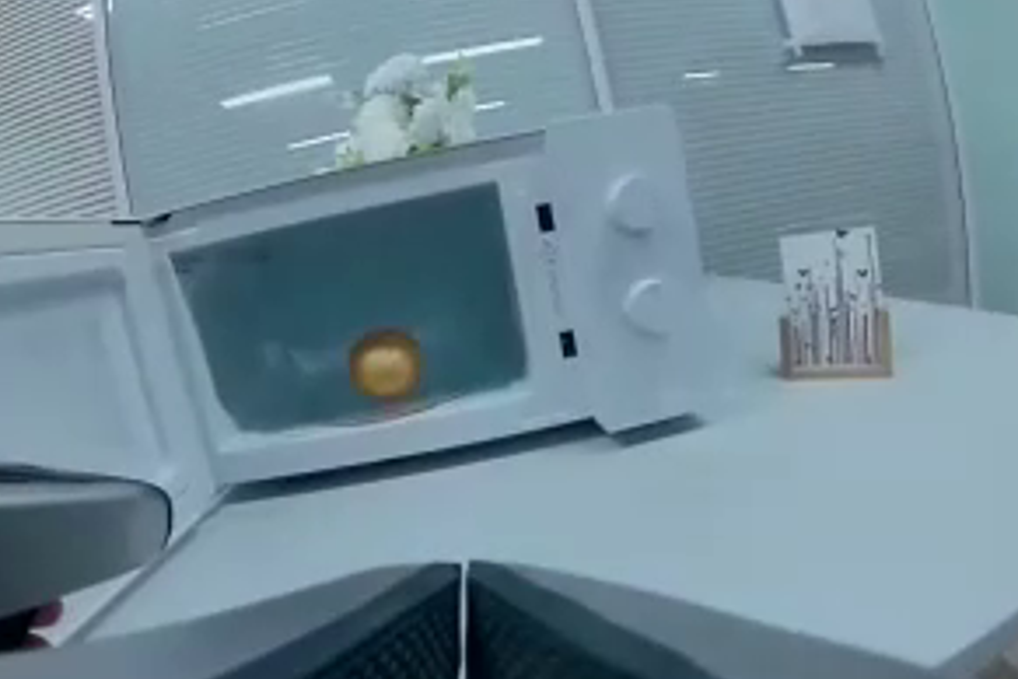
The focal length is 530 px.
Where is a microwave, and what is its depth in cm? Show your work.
Pixel: (589, 302)
Edges: (407, 158), (471, 442)
Size in the image = sqrt((471 - 407)^2 + (442 - 158)^2) = 291 px
True size: about 23.4 cm
Depth = focal length * true size / size in the image = 530 * 23.4 / 291 = 42.6 cm
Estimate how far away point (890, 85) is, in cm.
111.0
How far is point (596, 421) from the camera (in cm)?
45.8
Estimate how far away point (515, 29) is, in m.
1.064
